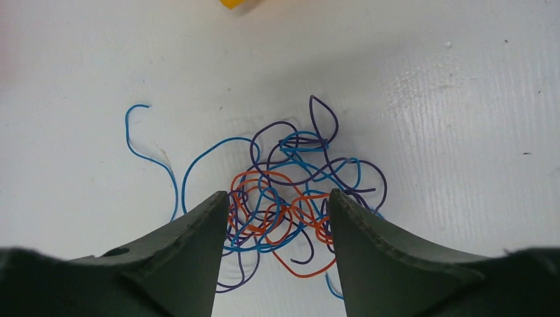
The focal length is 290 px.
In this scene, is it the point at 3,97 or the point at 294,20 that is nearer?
the point at 294,20

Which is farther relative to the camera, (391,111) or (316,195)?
(316,195)

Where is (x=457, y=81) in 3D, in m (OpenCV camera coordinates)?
(0.116, -0.052, 0.185)

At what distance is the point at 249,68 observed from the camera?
22.3cm

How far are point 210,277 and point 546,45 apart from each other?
226 millimetres

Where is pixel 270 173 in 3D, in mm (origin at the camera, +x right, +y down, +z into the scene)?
(-8, 10, 233)

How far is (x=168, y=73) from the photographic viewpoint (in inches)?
9.56

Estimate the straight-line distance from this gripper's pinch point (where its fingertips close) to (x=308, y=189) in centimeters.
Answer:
8.0

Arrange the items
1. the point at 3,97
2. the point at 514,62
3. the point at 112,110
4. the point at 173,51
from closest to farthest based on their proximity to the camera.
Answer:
the point at 514,62, the point at 173,51, the point at 112,110, the point at 3,97

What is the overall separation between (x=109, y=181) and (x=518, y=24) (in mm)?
348

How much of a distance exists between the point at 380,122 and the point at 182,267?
16.8 centimetres

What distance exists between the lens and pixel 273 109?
0.223 metres

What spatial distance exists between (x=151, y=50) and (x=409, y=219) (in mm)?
250

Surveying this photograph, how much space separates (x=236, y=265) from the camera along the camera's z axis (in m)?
0.258

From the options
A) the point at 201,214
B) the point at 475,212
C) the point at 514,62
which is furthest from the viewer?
the point at 475,212

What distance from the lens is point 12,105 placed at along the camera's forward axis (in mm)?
300

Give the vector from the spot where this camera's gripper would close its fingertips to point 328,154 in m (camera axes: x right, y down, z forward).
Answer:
(0.038, -0.023, 0.068)

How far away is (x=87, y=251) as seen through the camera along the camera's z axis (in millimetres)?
307

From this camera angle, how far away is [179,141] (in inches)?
9.91

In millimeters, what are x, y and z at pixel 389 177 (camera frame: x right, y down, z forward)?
(79, 12, 208)

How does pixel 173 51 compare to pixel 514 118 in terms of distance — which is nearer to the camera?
pixel 514 118

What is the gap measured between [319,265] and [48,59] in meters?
0.322

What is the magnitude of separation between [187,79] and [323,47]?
4.52 inches

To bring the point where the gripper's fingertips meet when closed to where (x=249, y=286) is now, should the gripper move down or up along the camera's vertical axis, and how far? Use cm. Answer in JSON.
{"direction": "down", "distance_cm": 9.6}

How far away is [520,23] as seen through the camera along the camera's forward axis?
17.1cm

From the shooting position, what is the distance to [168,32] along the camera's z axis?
0.237 metres

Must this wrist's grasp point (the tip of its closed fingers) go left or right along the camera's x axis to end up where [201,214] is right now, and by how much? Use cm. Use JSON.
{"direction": "left", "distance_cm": 2.9}
